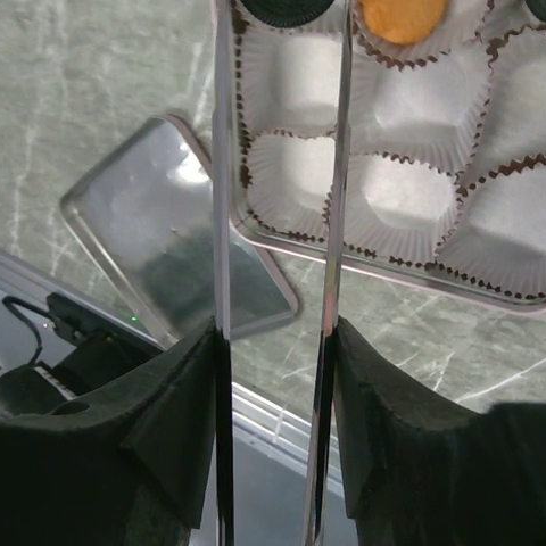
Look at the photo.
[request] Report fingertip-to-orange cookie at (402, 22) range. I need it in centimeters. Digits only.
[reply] 14.7
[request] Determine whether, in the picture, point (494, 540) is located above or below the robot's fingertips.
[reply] below
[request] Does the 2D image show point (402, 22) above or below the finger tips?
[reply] above
